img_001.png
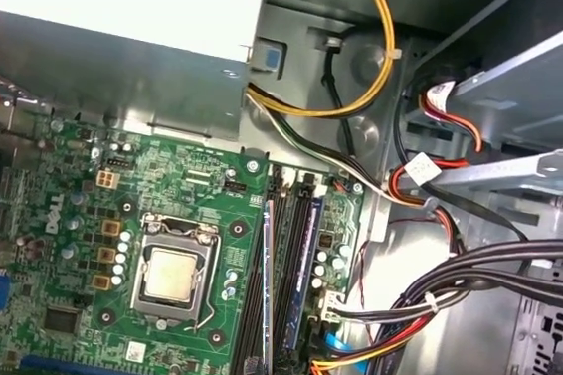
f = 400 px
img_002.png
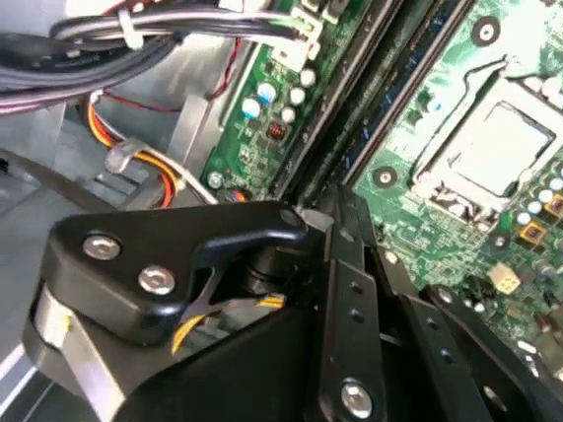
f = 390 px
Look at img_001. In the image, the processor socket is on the left.
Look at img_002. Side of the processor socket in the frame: right.
